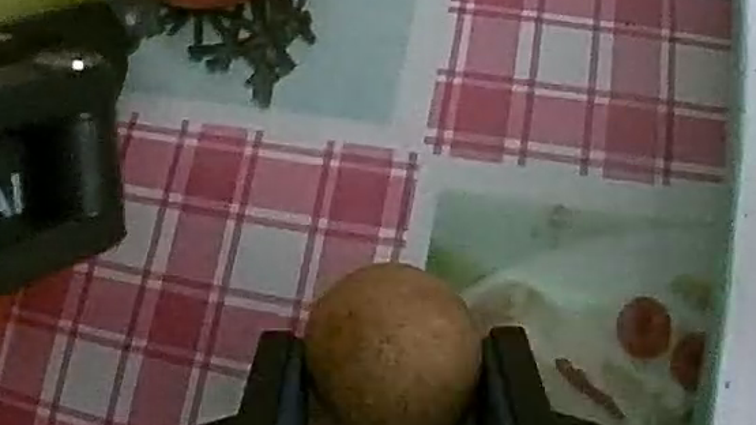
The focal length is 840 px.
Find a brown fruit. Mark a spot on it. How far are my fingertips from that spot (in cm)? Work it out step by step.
Where the fingertips would meet: pixel (390, 372), depth ≈ 12.9 cm
Brown fruit: pixel (391, 358), depth ≈ 10.8 cm
Ahead = object depth - fingertip depth = 10.8 - 12.9 = -2.1 cm
Right of the fingertips ≈ 0.0 cm
Down from the fingertips ≈ -0.8 cm
Distance = sqrt(ahead^2 + right^2 + down^2) = sqrt((-2.1)^2 + 0.0^2 + (-0.8)^2) = 2.2 cm
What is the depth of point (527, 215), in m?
0.134
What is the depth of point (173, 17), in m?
0.156
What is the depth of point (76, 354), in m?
0.132
